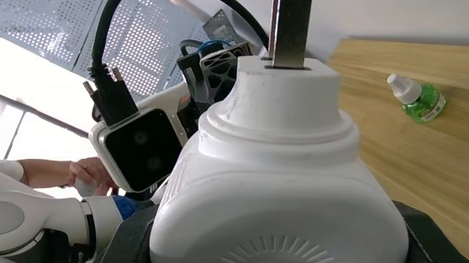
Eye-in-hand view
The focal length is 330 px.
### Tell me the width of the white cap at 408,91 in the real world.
The white cap at 408,91: about 29 mm.

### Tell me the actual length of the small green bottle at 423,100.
Estimated 88 mm.

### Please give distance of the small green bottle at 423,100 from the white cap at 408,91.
Approximately 28 mm.

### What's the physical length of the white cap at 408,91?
Roughly 48 mm at its longest.

